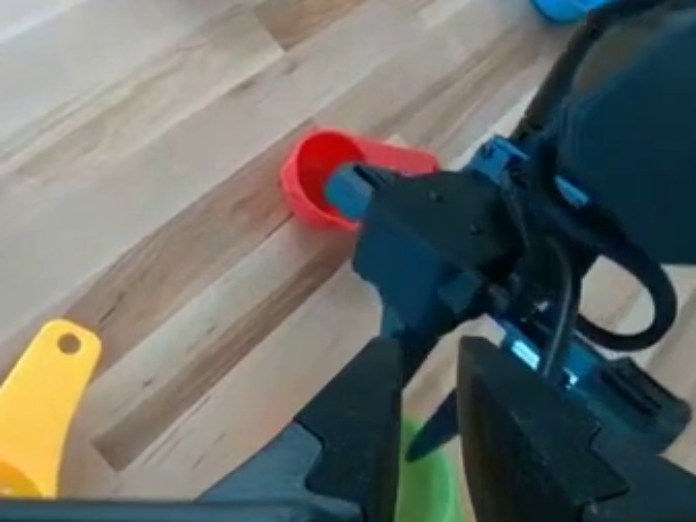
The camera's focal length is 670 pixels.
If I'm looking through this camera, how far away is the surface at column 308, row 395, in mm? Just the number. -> 401
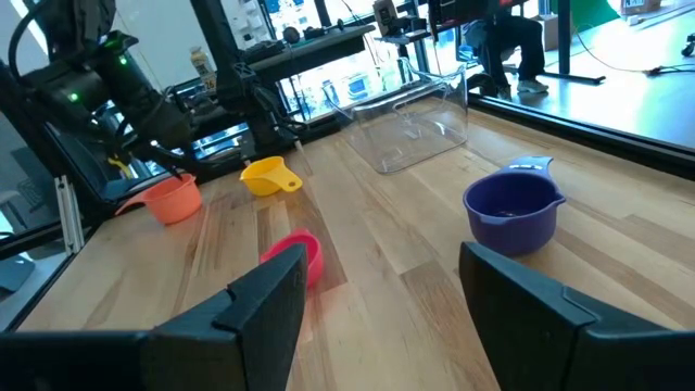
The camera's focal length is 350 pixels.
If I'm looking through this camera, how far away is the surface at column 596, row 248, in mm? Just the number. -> 283
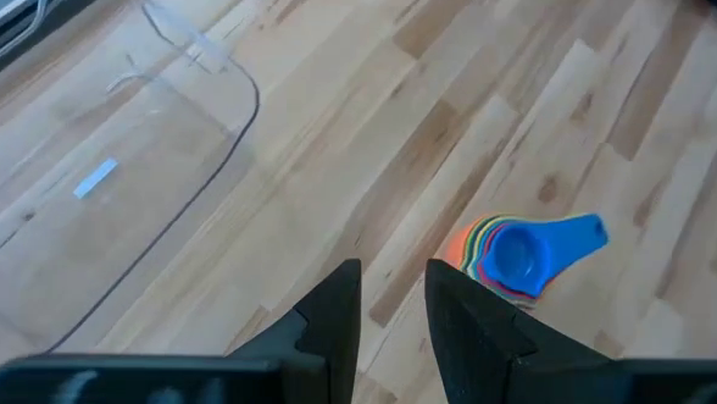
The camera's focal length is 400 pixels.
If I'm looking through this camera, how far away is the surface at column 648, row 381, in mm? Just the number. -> 35
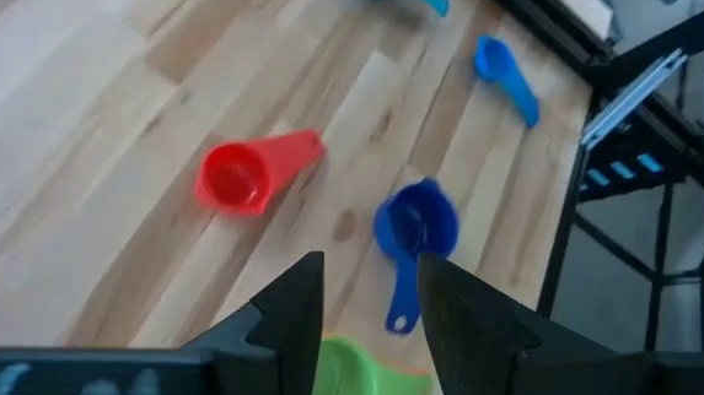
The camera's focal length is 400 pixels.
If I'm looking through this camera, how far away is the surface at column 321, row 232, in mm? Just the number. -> 376
